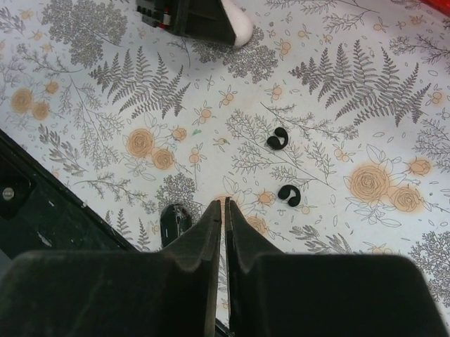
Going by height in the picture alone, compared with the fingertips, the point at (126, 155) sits higher.
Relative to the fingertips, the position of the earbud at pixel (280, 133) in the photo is higher.
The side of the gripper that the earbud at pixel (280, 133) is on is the right.
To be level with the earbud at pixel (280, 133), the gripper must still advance 16.7 cm.
